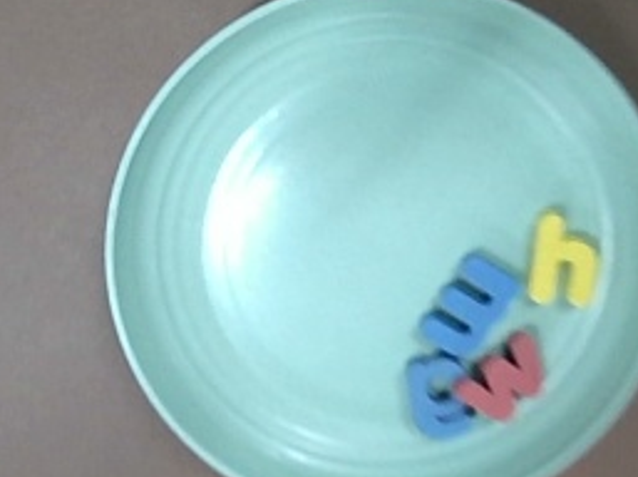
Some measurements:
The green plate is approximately 20 cm in width.
